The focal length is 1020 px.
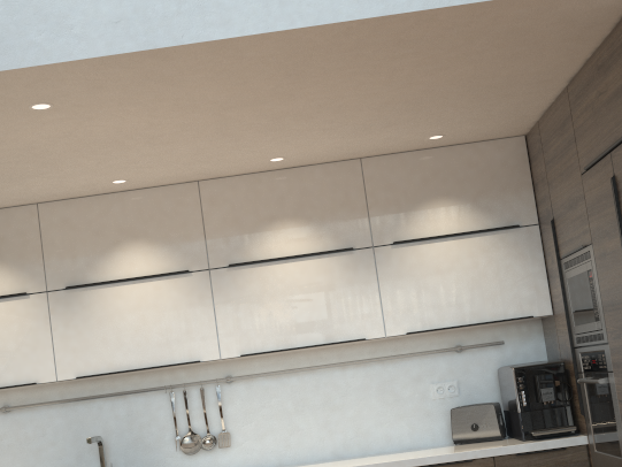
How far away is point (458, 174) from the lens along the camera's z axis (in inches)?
211

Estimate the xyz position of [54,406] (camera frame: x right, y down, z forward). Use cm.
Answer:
(-141, 95, 552)

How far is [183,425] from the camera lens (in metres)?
5.50

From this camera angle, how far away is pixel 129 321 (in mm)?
5263

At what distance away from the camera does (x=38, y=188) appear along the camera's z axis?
5025mm

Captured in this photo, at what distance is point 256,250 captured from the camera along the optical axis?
5308 mm

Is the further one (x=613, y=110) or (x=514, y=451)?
(x=514, y=451)

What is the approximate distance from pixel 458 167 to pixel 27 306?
7.76 feet

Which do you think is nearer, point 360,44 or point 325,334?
point 360,44

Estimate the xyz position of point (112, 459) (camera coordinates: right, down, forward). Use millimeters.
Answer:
(-1085, 1232, 5474)

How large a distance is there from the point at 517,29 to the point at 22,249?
9.57ft

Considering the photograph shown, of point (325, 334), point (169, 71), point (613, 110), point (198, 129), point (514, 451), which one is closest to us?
point (169, 71)

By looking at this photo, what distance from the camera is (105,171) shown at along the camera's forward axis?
4885 mm

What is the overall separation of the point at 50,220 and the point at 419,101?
2114 mm

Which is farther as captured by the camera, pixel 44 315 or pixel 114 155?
pixel 44 315

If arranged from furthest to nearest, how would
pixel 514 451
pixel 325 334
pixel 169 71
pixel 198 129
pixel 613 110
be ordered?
pixel 325 334
pixel 514 451
pixel 198 129
pixel 613 110
pixel 169 71

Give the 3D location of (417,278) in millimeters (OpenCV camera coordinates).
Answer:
(551, 236, 5275)

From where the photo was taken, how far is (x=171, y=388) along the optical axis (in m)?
5.48

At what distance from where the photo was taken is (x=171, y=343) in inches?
206

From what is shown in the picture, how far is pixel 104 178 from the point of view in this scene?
5027 mm

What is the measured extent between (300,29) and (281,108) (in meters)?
0.91

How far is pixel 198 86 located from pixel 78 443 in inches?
101

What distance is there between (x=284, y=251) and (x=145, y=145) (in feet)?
3.64
